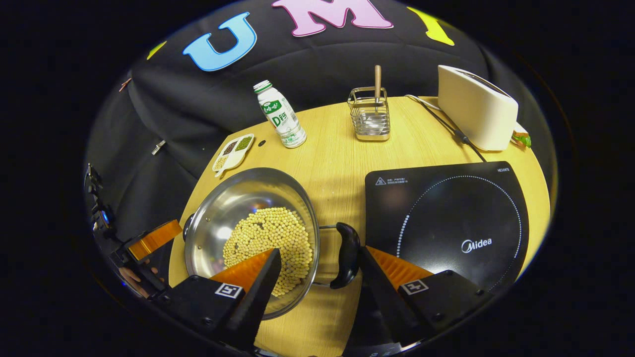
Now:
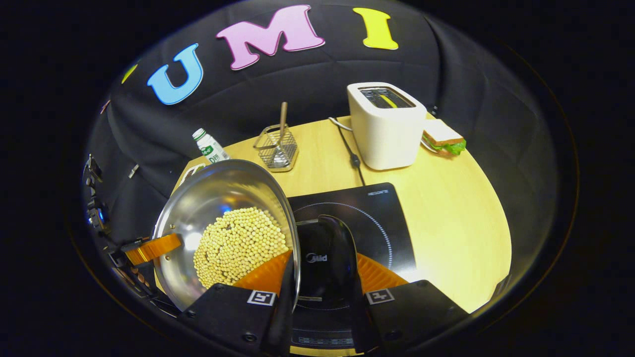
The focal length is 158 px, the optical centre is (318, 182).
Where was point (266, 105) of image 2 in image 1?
[330, 76]
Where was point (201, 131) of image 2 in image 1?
[266, 83]
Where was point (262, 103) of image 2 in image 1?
[326, 73]
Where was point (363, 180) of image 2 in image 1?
[475, 158]
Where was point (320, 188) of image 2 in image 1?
[433, 164]
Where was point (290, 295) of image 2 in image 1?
on the gripper
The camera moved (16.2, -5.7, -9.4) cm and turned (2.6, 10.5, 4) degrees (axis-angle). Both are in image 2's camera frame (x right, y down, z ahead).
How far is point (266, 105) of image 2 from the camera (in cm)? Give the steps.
Match in image 1: (330, 76)
Lens distortion: too large to triangulate
Estimated depth ≈ 60.2 cm
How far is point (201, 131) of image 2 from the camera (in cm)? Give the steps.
Match in image 1: (266, 83)
Lens distortion: too large to triangulate
Estimated depth ≈ 35.5 cm
